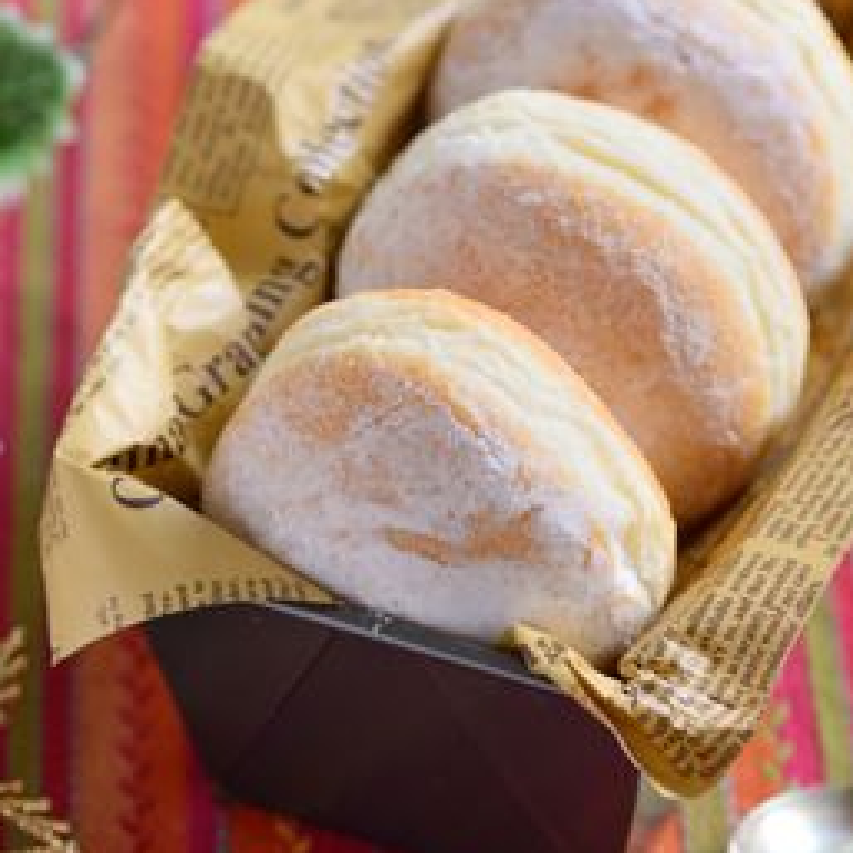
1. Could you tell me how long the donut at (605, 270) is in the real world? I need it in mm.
73
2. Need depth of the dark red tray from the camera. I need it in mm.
502
